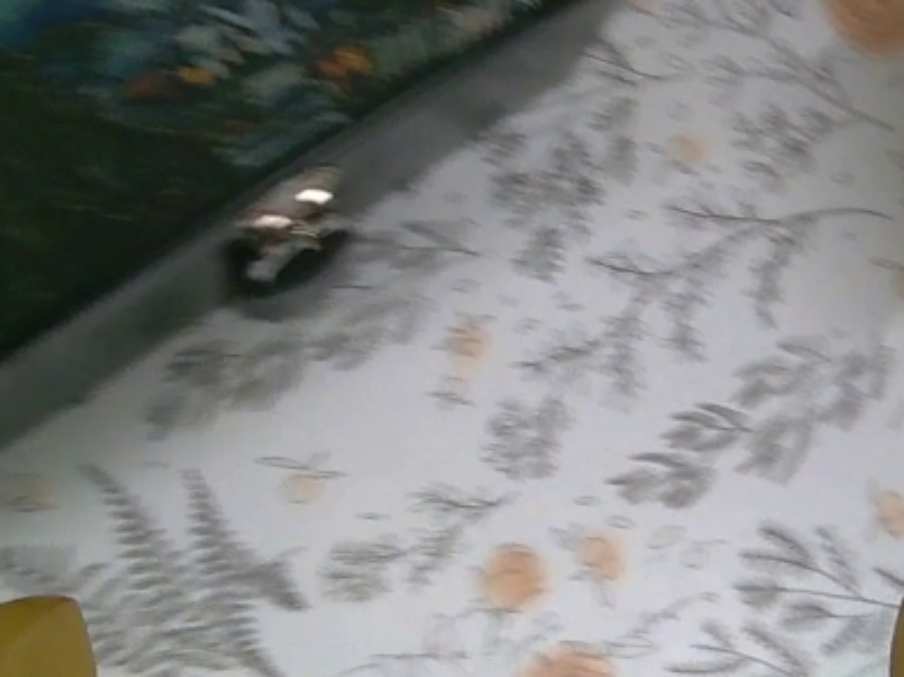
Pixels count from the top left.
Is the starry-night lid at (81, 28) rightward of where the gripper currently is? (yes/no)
no
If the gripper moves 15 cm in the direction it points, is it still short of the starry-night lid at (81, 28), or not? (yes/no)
no
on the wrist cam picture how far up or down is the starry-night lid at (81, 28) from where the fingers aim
About 4.4 cm up.
